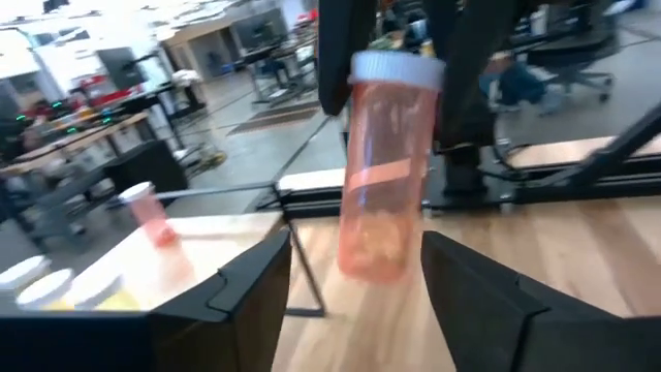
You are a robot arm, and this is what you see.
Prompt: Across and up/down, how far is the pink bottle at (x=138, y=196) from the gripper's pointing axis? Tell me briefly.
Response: Go 0.197 m to the left and 0.061 m down.

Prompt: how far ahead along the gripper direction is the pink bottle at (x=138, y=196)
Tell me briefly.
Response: Estimated 0.200 m.

